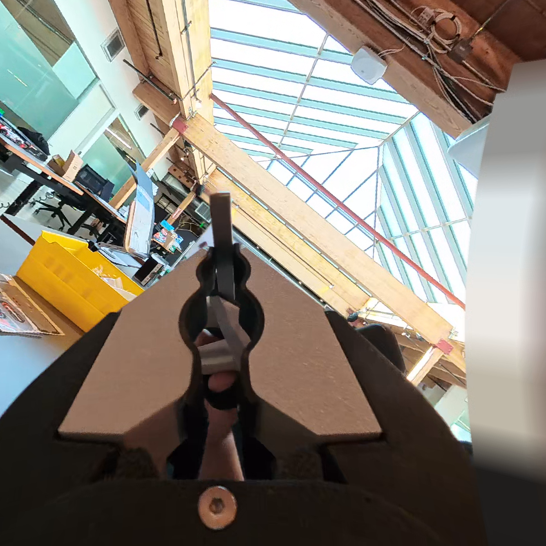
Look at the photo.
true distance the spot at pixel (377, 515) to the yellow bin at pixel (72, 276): 66cm
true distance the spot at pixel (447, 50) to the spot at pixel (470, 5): 33cm
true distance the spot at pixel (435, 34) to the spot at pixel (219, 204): 298cm
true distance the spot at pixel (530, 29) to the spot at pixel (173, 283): 325cm
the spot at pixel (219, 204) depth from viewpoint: 12cm
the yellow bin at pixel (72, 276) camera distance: 58cm
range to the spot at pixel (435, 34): 242cm
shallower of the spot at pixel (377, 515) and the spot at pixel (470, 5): The spot at pixel (377, 515)
